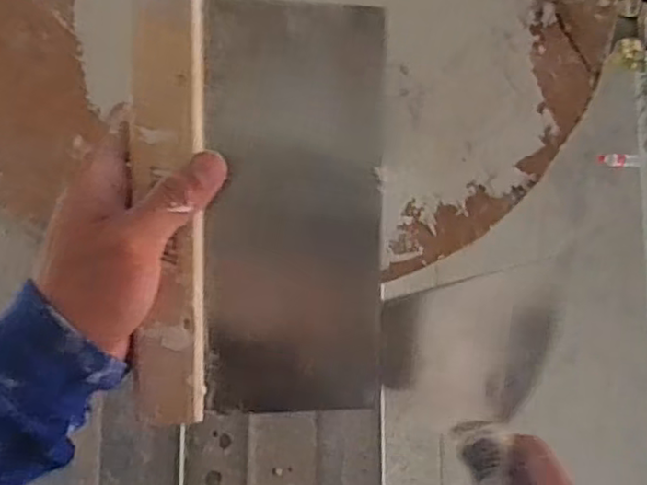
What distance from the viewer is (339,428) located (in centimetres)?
50.1

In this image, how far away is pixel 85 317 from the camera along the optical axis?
0.273 metres

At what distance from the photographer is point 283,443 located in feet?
1.639

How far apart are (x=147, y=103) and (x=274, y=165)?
0.063 m

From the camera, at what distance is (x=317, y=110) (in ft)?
1.026

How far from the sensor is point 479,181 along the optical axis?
51.5 centimetres

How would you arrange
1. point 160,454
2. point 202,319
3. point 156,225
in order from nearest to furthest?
1. point 156,225
2. point 202,319
3. point 160,454

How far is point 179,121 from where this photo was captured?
11.76 inches

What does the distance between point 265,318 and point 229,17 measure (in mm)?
143

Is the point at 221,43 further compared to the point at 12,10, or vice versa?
the point at 12,10

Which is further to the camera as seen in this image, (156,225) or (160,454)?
(160,454)

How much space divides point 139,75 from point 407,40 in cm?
29.1

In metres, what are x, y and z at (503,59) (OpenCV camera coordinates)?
(0.153, -0.155, 0.533)

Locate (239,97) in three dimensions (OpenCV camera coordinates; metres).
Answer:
(-0.039, -0.069, 0.309)

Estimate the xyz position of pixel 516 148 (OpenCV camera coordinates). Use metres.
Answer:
(0.160, -0.078, 0.521)

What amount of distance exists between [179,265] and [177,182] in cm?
4.1

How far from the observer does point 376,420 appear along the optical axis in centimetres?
50.3

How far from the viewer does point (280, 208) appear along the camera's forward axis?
1.044 feet

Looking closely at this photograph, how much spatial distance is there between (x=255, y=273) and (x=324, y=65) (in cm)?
10.6

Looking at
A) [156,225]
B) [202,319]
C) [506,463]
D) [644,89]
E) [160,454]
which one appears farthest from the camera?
[644,89]

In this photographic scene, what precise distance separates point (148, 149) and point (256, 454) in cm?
28.4

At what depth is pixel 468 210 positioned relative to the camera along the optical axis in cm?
51.0
